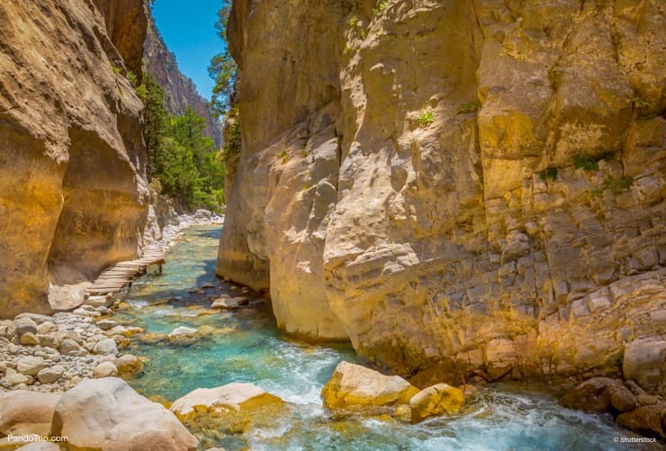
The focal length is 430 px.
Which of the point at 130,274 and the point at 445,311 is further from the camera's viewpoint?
the point at 130,274

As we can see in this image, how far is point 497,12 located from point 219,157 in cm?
1733

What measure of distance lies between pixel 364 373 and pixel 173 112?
8041 centimetres

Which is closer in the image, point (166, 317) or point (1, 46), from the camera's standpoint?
point (1, 46)

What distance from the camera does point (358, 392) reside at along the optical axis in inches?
250

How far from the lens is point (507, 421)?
18.6 ft

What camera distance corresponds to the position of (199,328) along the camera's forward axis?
10.5m

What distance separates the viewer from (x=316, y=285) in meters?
9.47

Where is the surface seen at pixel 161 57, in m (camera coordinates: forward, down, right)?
(75.31, -29.22, -29.77)

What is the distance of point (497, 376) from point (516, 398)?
483 mm

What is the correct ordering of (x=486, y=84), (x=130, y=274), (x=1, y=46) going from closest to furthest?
(x=486, y=84) → (x=1, y=46) → (x=130, y=274)

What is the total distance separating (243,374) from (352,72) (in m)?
6.85

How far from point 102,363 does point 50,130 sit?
560 centimetres

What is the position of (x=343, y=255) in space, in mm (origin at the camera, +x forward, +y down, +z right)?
(8188, 561, 195)

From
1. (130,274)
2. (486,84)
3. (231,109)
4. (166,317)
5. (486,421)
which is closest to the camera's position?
(486,421)

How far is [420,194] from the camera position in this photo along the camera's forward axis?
7754 millimetres

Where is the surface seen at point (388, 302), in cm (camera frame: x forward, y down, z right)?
(775, 137, 99)

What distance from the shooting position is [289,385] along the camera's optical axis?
24.4 ft

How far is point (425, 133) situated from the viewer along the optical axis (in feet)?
25.9

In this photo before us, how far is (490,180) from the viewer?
7129mm

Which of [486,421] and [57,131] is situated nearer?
[486,421]

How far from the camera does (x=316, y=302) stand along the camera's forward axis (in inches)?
376

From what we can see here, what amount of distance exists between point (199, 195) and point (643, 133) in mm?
38959
